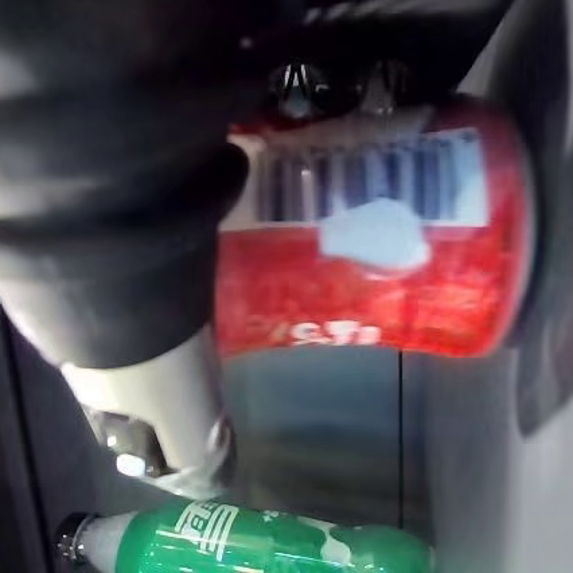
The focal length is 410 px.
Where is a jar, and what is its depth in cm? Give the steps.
Location: (402, 250)
Endpoints: (374, 114), (375, 345)
Size in pixels = √((375 - 374)² + (345 - 114)²) = 231 px
Real size ≈ 5.2 cm
Distance from the camera = focal length × real size / size in pixels = 410 × 5.2 / 231 = 9.2 cm
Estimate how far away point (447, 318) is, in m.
0.09
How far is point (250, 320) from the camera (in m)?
0.09
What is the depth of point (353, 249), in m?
0.09
